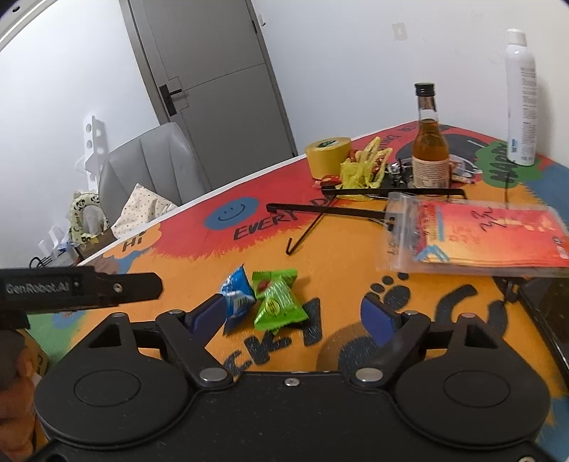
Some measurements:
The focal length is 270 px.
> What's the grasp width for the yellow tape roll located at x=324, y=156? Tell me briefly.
3 in
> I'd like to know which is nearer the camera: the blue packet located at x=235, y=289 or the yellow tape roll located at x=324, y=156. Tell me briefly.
The blue packet, I think.
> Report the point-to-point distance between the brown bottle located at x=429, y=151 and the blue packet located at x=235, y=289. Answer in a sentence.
I get 11 in.
